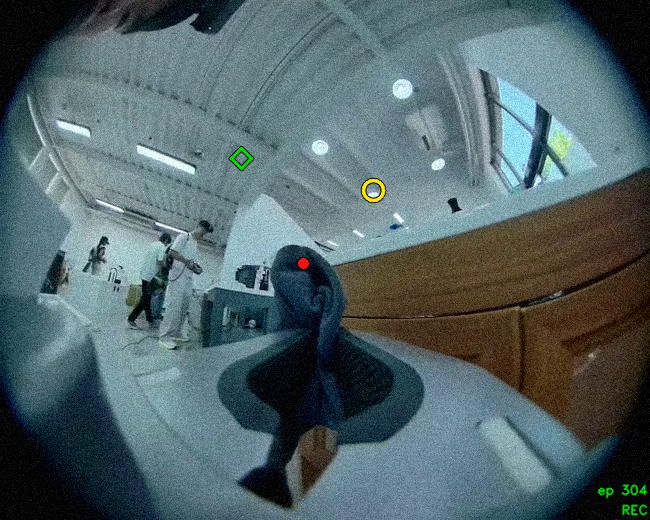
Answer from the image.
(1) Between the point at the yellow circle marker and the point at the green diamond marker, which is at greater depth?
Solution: point at the yellow circle marker
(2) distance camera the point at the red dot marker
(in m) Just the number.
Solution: 0.1
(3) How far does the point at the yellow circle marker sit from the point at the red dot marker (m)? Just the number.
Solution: 8.1
